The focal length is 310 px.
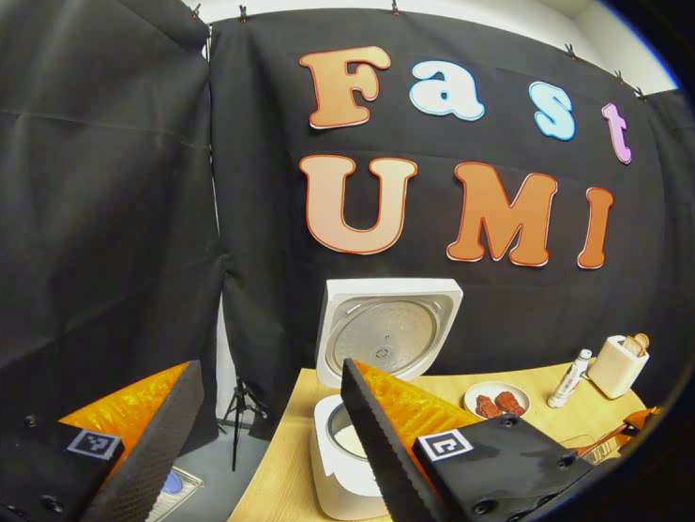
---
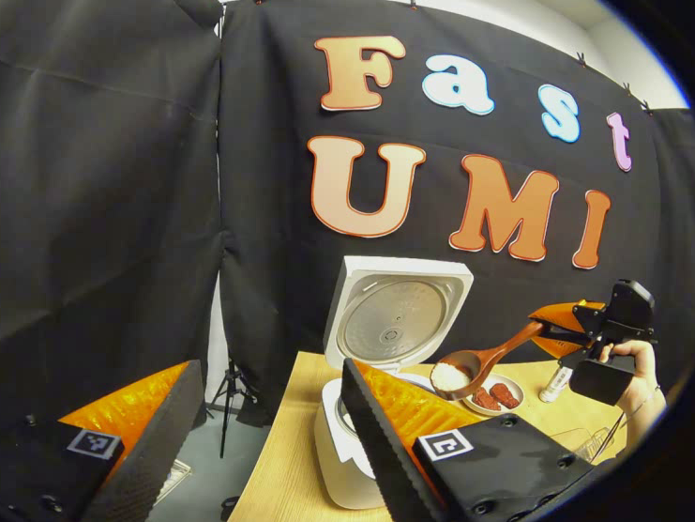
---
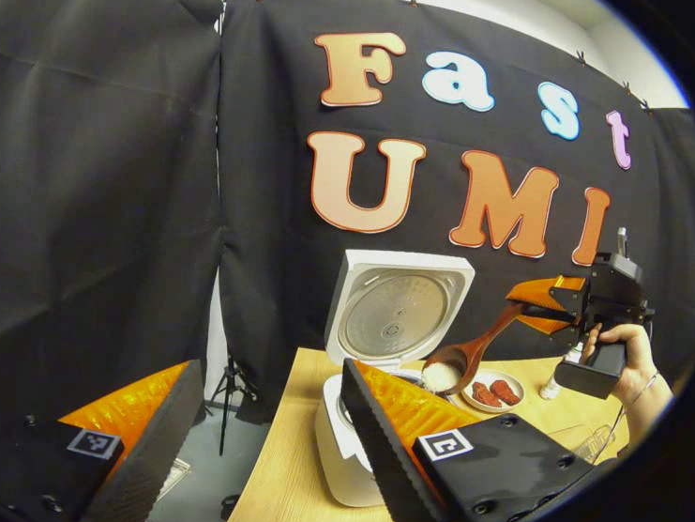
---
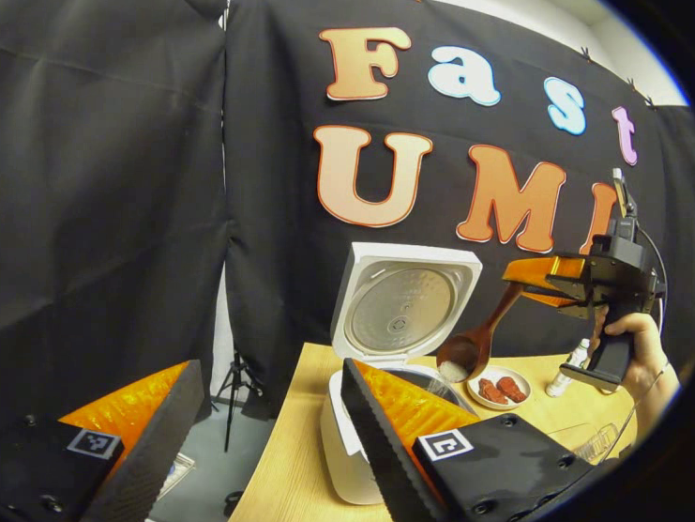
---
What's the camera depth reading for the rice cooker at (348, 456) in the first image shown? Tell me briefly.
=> 36.2 cm from the camera.
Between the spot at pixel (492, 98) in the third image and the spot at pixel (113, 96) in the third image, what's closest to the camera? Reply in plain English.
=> The spot at pixel (113, 96) in the third image, it seems.
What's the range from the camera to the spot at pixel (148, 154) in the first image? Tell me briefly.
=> Roughly 50.5 cm.
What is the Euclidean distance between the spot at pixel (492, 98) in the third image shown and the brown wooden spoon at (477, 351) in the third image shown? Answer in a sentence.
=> I'd say 83.6 cm.
